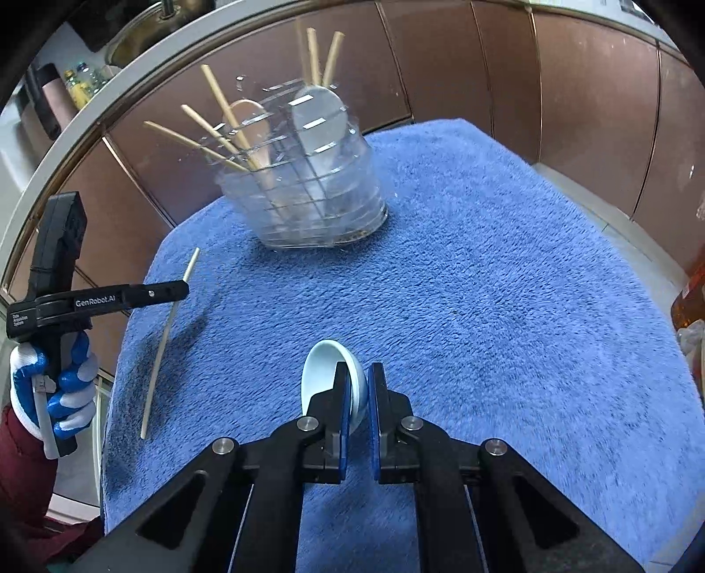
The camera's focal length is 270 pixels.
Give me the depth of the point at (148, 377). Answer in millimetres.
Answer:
Depth: 227 millimetres.
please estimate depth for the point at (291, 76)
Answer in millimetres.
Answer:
Somewhere near 358 millimetres.
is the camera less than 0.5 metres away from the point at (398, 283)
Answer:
yep
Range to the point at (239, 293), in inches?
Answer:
The depth is 9.9 inches.
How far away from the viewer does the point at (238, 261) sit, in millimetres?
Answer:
Its depth is about 283 millimetres.
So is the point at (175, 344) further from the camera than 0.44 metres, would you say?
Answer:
nope
